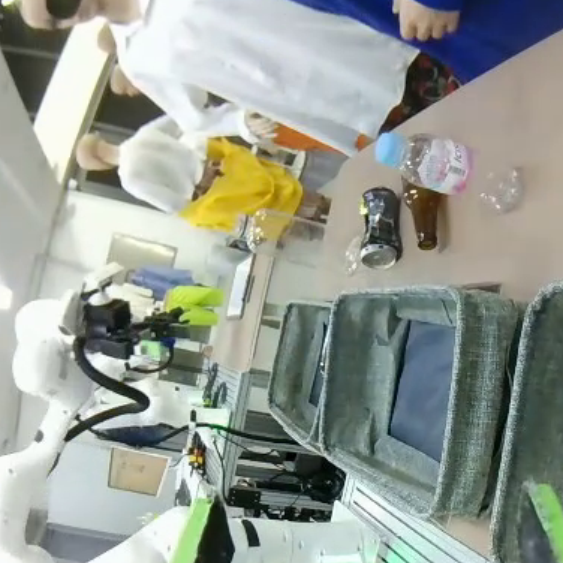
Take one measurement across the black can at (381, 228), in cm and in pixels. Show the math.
Physical size ~ 13.2 cm
Edges: (381, 187), (381, 268)
Size in pixels = 268 - 187 = 81 px
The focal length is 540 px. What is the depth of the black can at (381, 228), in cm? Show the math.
Depth = focal length * physical size / size in pixels = 540 * 13.2 / 81 = 88.0 cm
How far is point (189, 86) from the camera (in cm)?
120.3
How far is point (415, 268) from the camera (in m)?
0.772
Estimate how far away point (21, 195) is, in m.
4.022
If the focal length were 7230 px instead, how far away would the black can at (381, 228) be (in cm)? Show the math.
Depth = focal length * physical size / size in pixels = 7230 * 13.2 / 81 = 1178.2 cm
